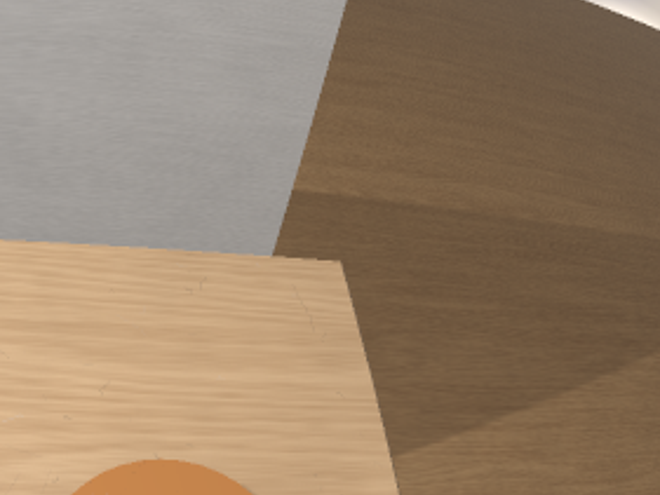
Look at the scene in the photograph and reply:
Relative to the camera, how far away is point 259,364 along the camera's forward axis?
0.302 m

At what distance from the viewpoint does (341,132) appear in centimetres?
199.6

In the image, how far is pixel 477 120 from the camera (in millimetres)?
2358

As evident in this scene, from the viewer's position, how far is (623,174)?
8.044ft

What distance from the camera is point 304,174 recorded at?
5.799 ft

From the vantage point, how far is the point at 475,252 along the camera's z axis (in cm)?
173.6

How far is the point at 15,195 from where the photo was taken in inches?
18.57

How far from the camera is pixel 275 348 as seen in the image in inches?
12.31

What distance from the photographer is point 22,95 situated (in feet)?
1.357
